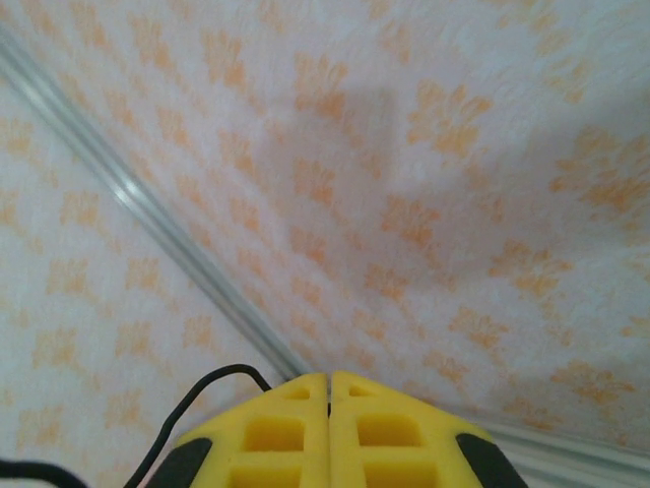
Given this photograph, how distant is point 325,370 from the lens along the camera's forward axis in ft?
2.127

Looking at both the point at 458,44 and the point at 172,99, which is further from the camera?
the point at 172,99

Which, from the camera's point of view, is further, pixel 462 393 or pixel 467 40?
pixel 462 393

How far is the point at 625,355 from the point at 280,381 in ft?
1.748

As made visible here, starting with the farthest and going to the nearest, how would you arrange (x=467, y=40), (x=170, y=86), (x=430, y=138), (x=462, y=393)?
1. (x=462, y=393)
2. (x=170, y=86)
3. (x=430, y=138)
4. (x=467, y=40)

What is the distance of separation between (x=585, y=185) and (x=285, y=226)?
280 millimetres

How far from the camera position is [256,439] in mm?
73

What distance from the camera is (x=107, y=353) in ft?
1.787

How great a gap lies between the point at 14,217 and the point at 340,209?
1.439 ft

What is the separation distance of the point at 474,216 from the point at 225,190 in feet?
0.918

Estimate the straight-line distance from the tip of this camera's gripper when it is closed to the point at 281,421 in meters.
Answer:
0.024

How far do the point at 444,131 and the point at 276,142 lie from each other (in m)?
0.153

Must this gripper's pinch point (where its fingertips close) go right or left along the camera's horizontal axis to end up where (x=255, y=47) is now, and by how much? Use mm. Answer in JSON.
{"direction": "left", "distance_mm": 54}

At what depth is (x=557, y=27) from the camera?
0.177 metres

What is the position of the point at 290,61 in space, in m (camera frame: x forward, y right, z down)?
(0.276, -0.027, -0.125)

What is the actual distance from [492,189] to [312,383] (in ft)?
0.680

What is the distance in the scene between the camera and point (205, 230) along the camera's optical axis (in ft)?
1.810

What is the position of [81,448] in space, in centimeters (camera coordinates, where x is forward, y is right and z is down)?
(51.2, -32.2, 27.1)

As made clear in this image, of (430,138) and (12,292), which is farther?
(12,292)

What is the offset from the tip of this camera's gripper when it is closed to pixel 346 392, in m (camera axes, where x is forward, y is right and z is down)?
(-0.014, 0.003, -0.005)

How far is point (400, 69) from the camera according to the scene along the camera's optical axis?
0.234 meters

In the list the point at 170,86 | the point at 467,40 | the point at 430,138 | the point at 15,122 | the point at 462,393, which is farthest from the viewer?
the point at 15,122

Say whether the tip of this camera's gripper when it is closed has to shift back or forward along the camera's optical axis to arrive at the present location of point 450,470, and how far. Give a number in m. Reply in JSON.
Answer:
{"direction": "back", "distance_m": 0.038}

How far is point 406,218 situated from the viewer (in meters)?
0.311

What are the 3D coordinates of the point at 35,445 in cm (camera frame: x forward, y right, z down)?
(48.5, -36.2, 25.2)

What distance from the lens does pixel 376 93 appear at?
253 millimetres

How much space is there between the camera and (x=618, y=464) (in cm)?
31.5
